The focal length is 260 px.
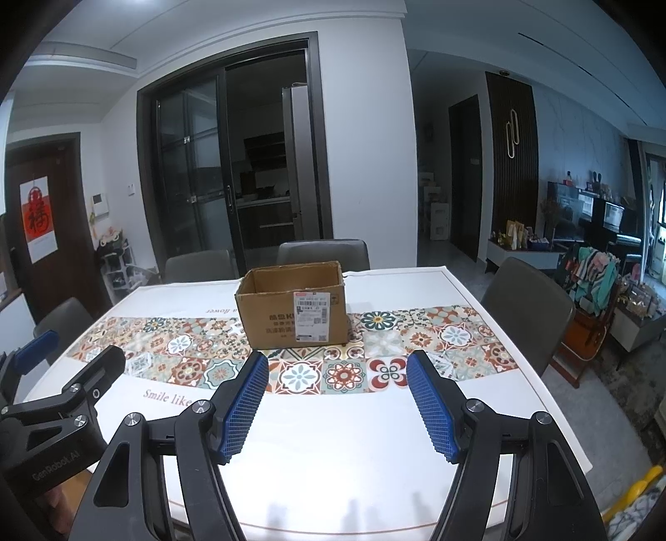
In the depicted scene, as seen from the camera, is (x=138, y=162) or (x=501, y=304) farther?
(x=138, y=162)

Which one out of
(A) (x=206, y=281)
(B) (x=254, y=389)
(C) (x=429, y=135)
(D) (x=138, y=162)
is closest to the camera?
(B) (x=254, y=389)

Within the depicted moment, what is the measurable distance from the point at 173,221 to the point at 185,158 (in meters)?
0.55

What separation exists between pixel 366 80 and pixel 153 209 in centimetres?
193.4

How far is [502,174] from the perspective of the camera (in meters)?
2.12

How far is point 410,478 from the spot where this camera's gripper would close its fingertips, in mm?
300

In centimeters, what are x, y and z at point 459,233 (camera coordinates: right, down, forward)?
(178.4, -77.7, 338.1)

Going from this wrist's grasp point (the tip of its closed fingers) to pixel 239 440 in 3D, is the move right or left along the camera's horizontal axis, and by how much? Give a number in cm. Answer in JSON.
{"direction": "left", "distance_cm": 3.7}

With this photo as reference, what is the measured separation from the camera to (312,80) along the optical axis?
128.3cm

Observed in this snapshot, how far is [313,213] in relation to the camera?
1.82 metres

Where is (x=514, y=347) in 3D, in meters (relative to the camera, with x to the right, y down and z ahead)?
(0.417, 0.142, 0.487)

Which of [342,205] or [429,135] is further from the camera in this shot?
[429,135]

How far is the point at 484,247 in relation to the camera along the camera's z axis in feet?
8.61

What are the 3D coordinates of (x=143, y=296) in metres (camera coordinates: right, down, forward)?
(-0.867, 0.046, 0.916)

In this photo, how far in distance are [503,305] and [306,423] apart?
621 millimetres

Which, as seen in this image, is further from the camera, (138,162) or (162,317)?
(138,162)

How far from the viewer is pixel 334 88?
1.30m

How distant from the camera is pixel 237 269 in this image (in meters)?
2.00

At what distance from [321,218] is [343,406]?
1.49m

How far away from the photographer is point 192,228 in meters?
1.85

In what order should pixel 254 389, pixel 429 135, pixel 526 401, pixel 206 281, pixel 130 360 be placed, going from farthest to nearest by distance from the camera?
pixel 429 135 > pixel 206 281 > pixel 130 360 > pixel 526 401 > pixel 254 389

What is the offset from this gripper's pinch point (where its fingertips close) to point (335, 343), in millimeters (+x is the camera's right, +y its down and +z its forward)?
(-4, 94, 451)

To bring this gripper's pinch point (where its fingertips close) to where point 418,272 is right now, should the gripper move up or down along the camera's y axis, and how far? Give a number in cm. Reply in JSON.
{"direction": "up", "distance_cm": 8.8}

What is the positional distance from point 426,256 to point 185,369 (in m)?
3.15

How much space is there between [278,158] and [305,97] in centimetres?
218.8

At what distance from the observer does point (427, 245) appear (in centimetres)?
357.7

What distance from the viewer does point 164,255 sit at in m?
1.90
